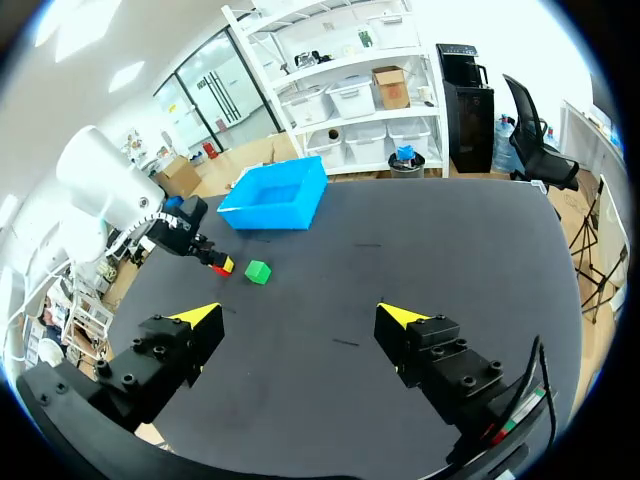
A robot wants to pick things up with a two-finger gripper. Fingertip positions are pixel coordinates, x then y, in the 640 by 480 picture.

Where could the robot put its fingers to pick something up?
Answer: [[254, 290], [265, 261]]

